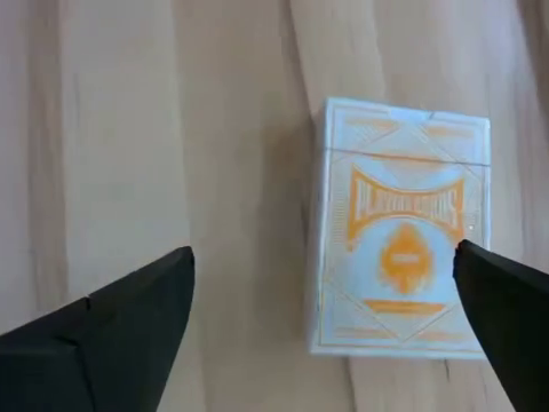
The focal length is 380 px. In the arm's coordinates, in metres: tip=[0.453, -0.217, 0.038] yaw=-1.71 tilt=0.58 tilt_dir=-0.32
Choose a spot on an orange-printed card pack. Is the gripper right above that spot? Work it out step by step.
Orange-printed card pack: pixel (403, 189)
Where the gripper would land: (318, 271)
Error right in the image ~ 0.032 m
Error up in the image ~ 0.031 m
Image right, in the arm's axes = (cos(yaw), sin(yaw)) = (cos(-1.71), sin(-1.71)) = (-0.139, -0.990)
Image up, in the arm's axes = (-sin(yaw), cos(yaw)) = (0.990, -0.139)
Move = error right * image right + error up * image up = 0.032 * (-0.139, -0.990) + 0.031 * (0.990, -0.139) = (0.026, -0.036) m
New position = tip + move = (0.453, -0.217) + (0.026, -0.036) = (0.479, -0.253) m
Length of the move = sqrt(0.026**2 + (-0.036)**2) = 0.044 m
Lined up (within 0.02 m)? 0.044 >= 0.02, so no
